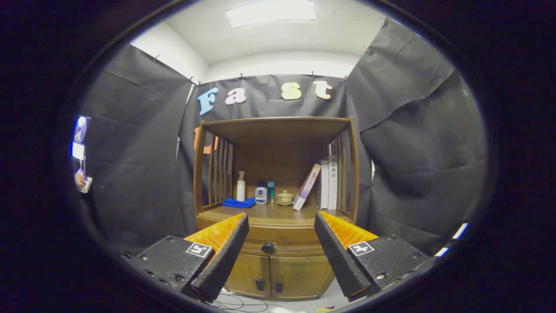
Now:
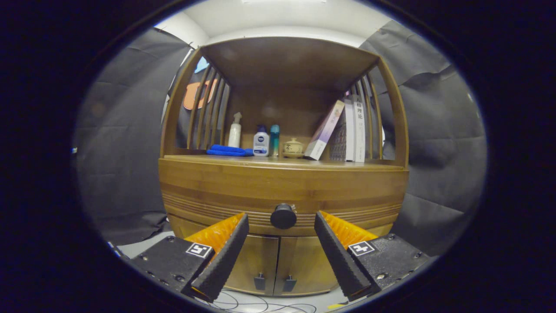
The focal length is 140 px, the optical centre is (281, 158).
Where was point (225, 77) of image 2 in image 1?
[227, 140]
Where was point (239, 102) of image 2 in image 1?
[241, 159]
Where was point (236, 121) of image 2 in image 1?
[241, 178]
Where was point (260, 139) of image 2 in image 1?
[260, 192]
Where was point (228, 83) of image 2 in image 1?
[231, 143]
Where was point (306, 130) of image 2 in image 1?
[295, 182]
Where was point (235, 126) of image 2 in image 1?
[241, 182]
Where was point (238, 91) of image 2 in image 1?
[240, 150]
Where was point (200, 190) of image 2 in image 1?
hidden
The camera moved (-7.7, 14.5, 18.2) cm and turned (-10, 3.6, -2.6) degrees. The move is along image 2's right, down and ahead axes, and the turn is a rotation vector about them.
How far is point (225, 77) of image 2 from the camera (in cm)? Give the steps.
Same point in image 1: (227, 140)
Lens distortion: too large to triangulate
Depth by eye: about 44.1 cm
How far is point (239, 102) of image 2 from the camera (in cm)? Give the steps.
Same point in image 1: (241, 159)
Lens distortion: too large to triangulate
Depth by eye: about 54.5 cm
